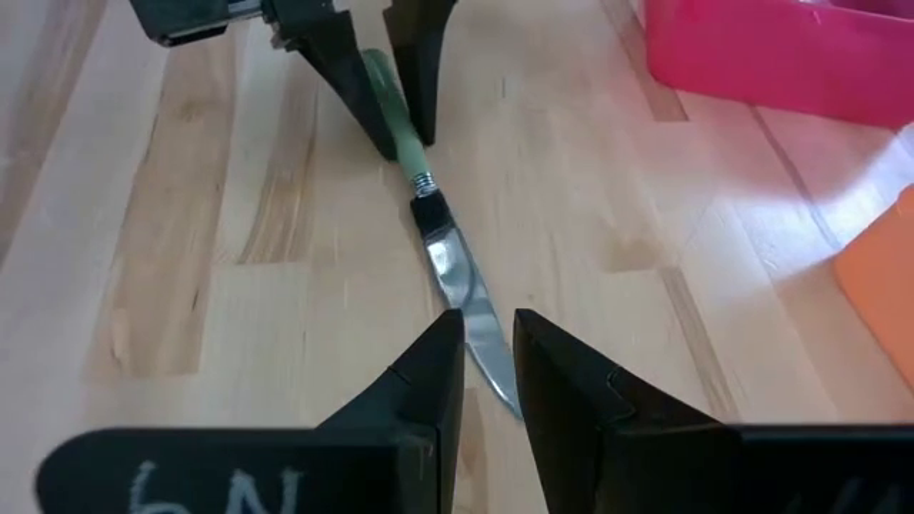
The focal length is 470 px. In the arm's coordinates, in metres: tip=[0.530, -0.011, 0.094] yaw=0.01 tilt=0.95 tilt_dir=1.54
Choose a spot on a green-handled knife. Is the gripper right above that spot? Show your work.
Green-handled knife: pixel (434, 246)
Going straight down, the gripper lands at: (467, 427)
Error right in the image ≈ -0.014 m
Error up in the image ≈ 0.079 m
Image right, in the arm's axes = (cos(yaw), sin(yaw)) = (cos(0.01), sin(0.01)) = (1.000, 0.010)
Image up, in the arm's axes = (-sin(yaw), cos(yaw)) = (-0.010, 1.000)
Move = error right · image right + error up · image up = -0.014 · (1.000, 0.010) + 0.079 · (-0.010, 1.000) = (-0.015, 0.079) m
Target = tip + move = (0.530, -0.011) + (-0.015, 0.079) = (0.515, 0.068) m
Distance to move = √((-0.015)² + 0.079²) = 0.080 m
Lined up (within 0.02 m)? 0.080 ≥ 0.02, so no
